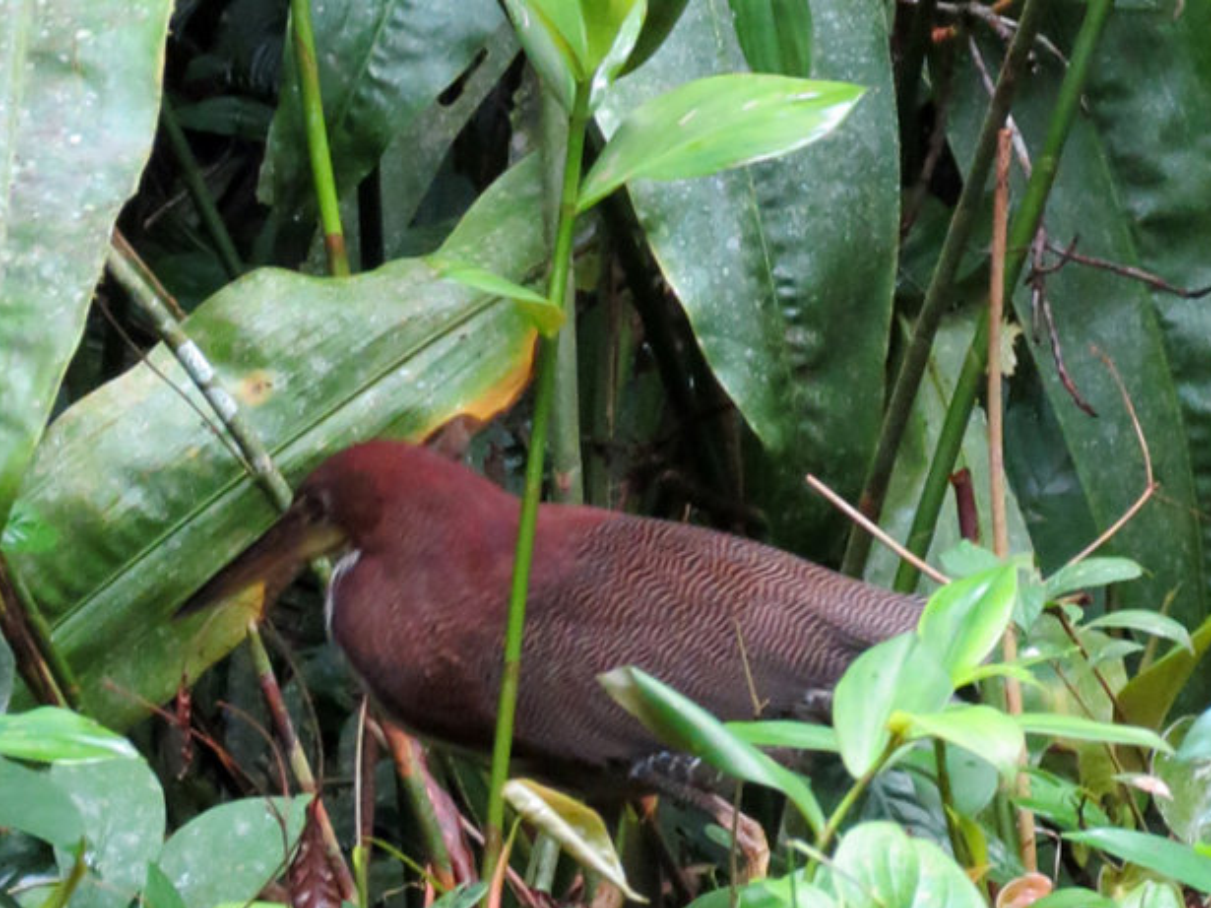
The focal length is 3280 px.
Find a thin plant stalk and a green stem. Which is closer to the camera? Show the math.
Thin plant stalk: pixel (999, 467), depth ≈ 224.4 cm
Green stem: pixel (530, 491), depth ≈ 179.4 cm
Comparison: 179.4 < 224.4
Answer: green stem
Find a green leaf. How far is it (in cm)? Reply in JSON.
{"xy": [300, 404], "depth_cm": 257.1}
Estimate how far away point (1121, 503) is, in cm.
273.9
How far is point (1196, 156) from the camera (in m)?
2.71
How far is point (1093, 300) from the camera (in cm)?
276.0
